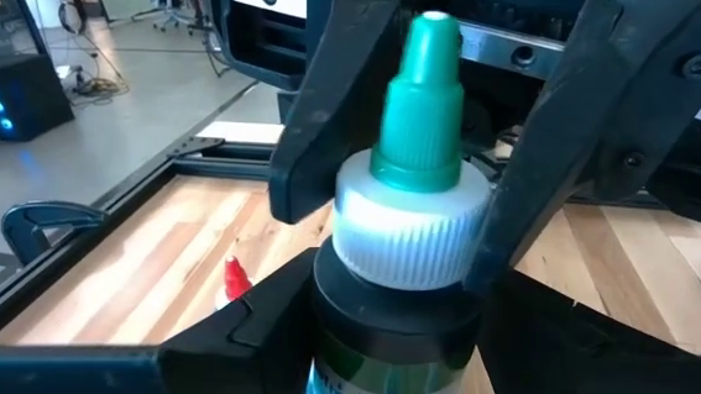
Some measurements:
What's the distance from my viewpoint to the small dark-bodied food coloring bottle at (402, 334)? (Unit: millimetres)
74 millimetres
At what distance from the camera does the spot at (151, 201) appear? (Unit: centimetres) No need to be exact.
51 centimetres
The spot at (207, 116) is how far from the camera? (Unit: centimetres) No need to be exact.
317 centimetres
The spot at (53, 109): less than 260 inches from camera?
yes
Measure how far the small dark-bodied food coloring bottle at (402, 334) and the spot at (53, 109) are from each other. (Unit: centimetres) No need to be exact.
380 centimetres
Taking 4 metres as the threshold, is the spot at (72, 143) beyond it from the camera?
no
